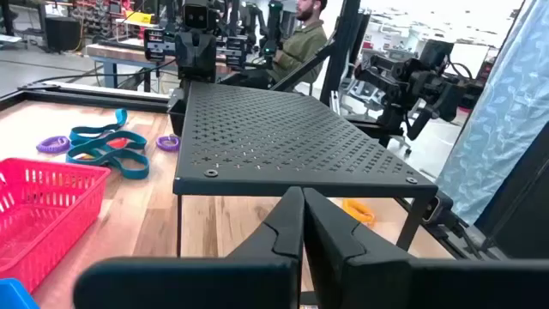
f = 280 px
<question>How far from the camera would you say the surface at (181,248) is? Give it in m.</question>
<answer>I'd estimate 0.315 metres.</answer>
<question>How far from the camera would you say the surface at (461,291) is? Give it in m.</question>
<answer>I'd estimate 0.035 metres.</answer>
<question>How far from the camera would you say the surface at (65,269) is? Give it in m.</question>
<answer>I'd estimate 0.264 metres.</answer>
<question>How far from the camera would you say the surface at (217,142) is? Give it in m.</question>
<answer>I'd estimate 0.242 metres.</answer>
<question>How far from the camera would you say the surface at (235,176) is? Give it in m.</question>
<answer>I'd estimate 0.185 metres.</answer>
<question>How far from the camera would you say the surface at (246,149) is? Give it in m.</question>
<answer>I'd estimate 0.235 metres.</answer>
<question>Depth of the surface at (244,173) from the viewer? Give it in m.</question>
<answer>Somewhere near 0.190 metres.</answer>
